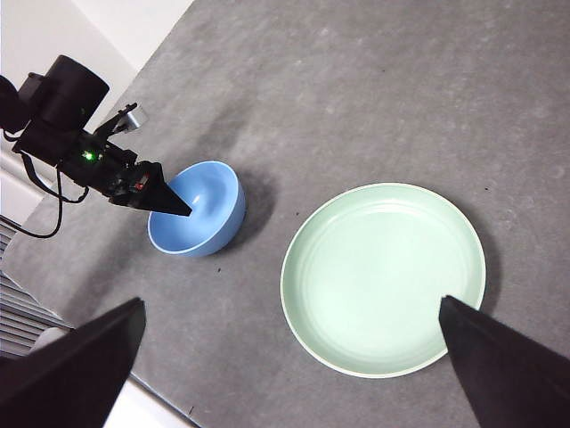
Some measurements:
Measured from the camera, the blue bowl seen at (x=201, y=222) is 55.2cm away.
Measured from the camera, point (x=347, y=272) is 42.4cm away.
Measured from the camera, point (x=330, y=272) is 43.2cm away.
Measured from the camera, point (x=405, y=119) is 50.5cm away.
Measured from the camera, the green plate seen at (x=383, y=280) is 40.5cm away.
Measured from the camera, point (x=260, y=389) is 40.9cm away.
